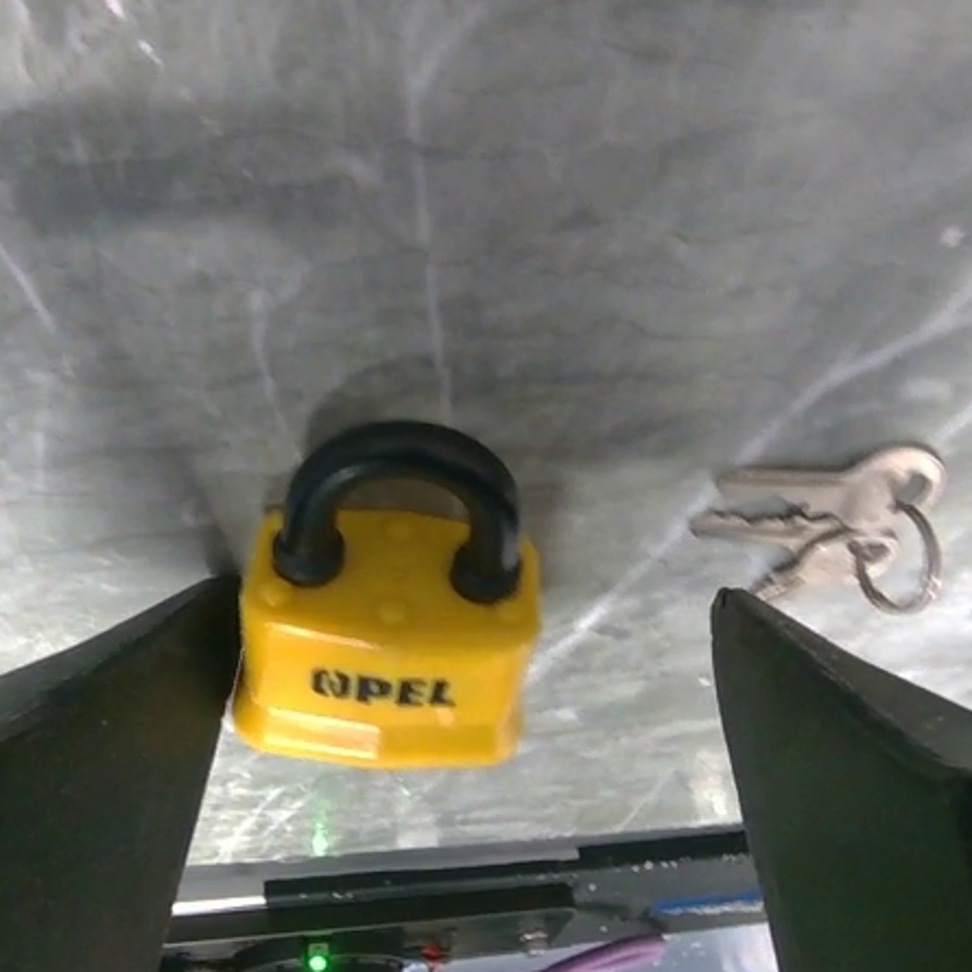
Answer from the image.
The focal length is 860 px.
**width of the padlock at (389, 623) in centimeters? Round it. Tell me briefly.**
The padlock at (389, 623): about 4 cm.

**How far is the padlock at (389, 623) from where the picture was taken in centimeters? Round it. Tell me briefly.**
13 cm, roughly.

